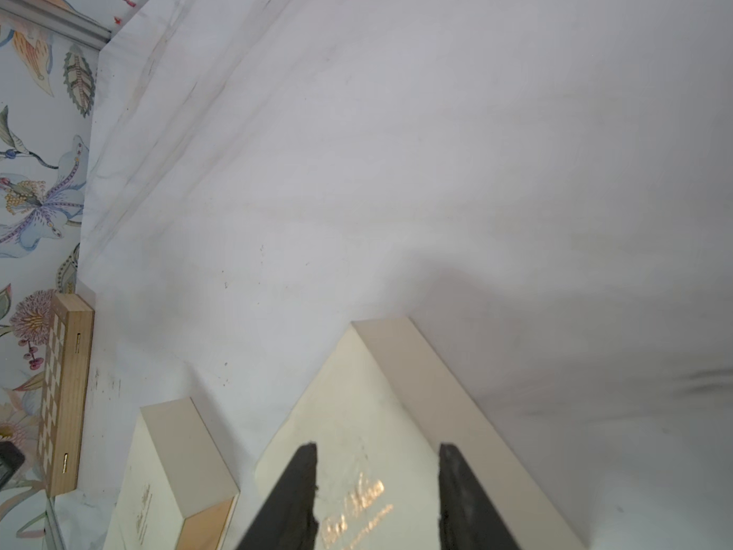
i need the depth for the spot at pixel 675,189
(in centimetres)
~9.5 cm

Compute the norm of the vector from the spot at pixel 550,441 to the spot at pixel 276,50. (in centimetres)
~24.8 cm

How far does the camera sit from the spot at pixel 350,212? (in centimetres)
~17.7 cm

Need to know the nearer one: the spot at pixel 575,99 or the spot at pixel 276,50.
The spot at pixel 575,99

